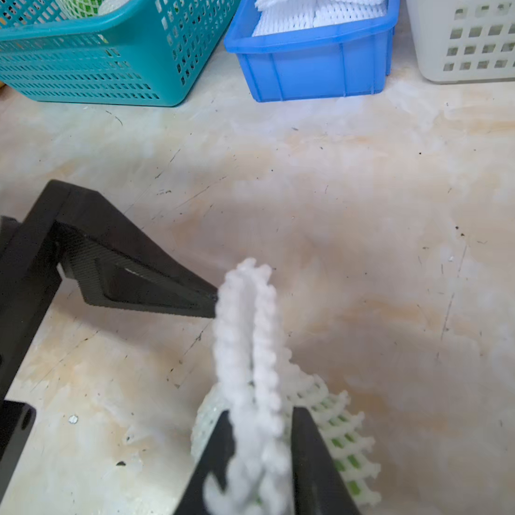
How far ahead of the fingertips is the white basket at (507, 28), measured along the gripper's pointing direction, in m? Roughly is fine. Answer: 0.17 meters forward.
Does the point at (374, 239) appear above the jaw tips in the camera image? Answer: Yes.
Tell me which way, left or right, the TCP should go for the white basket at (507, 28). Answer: For the white basket at (507, 28), it's right.
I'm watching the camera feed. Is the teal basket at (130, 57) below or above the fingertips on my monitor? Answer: The teal basket at (130, 57) appears above the fingertips in the picture.
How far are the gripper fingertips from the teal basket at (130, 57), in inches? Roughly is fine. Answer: 12 inches, roughly.
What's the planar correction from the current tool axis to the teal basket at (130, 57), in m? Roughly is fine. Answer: Move the gripper 0.12 meters left and 0.11 meters up.
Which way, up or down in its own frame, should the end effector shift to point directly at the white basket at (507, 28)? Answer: It's up in the gripper's frame.
